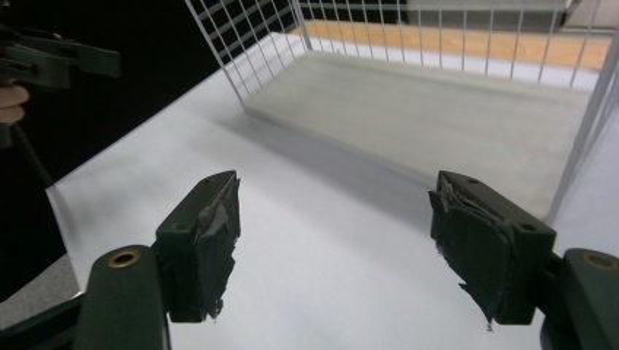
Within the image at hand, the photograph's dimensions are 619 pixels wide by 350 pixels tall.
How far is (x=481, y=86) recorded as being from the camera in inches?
12.96

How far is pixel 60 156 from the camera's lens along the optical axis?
3.300ft

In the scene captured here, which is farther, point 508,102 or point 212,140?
point 212,140

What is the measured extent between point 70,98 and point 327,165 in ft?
3.192

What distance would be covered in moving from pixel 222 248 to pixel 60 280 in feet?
4.746

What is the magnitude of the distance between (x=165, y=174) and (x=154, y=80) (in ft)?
2.535

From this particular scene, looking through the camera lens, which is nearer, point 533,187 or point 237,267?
point 533,187

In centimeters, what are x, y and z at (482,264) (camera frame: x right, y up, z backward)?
(4.2, -2.2, -7.7)

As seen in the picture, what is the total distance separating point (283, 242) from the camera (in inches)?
11.76

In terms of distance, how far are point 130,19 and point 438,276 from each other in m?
1.084

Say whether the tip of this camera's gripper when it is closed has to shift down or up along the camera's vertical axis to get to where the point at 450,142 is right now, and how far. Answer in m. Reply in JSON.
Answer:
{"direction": "up", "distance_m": 0.037}

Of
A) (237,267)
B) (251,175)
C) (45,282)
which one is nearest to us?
(237,267)

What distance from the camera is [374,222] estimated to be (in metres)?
0.284

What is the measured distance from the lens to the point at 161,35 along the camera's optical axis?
1.005 metres

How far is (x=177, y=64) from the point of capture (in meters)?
1.078

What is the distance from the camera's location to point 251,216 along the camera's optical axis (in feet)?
1.093

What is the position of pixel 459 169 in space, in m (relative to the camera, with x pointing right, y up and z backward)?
(0.128, 0.004, -0.270)

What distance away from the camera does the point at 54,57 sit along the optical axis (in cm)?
23.8

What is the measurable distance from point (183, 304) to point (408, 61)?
16.55 inches

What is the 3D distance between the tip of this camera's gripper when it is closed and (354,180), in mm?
215

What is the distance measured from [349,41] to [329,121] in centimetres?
21.2

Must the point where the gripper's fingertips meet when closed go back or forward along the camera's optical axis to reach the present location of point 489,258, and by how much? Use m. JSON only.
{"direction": "back", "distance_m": 0.038}

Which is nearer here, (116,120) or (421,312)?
(421,312)

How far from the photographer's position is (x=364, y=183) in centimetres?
31.8

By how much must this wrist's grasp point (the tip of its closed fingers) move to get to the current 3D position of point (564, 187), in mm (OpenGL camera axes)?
(147, -1, -80)

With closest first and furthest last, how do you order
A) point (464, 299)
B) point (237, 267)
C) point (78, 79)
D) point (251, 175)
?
point (464, 299) < point (237, 267) < point (251, 175) < point (78, 79)

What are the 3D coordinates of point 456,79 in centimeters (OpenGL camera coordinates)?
(16.3, 10.6, -35.0)
